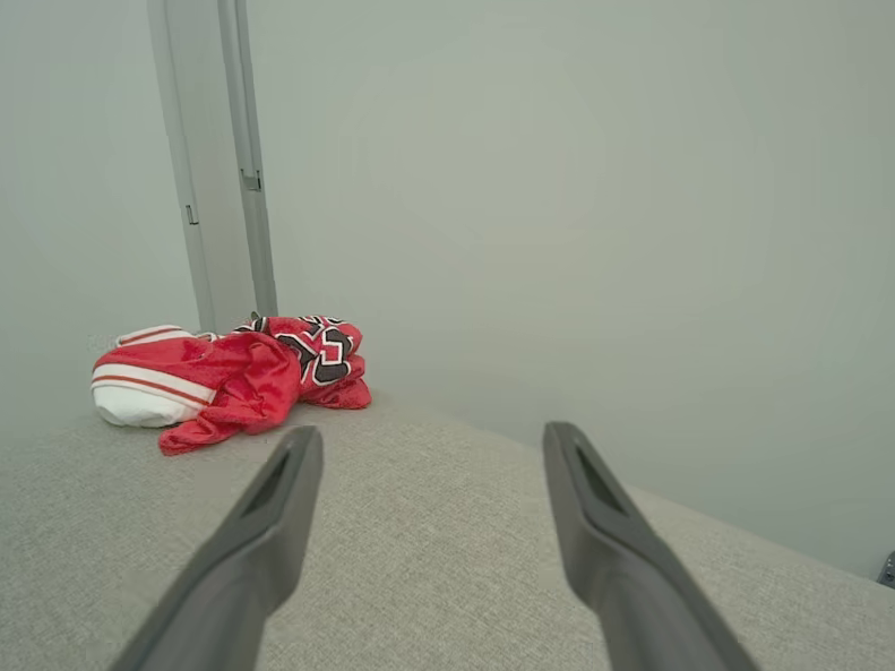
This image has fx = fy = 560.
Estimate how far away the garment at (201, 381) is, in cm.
43.6
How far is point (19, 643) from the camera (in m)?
0.251
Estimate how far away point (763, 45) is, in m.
0.455
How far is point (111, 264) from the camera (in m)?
0.831
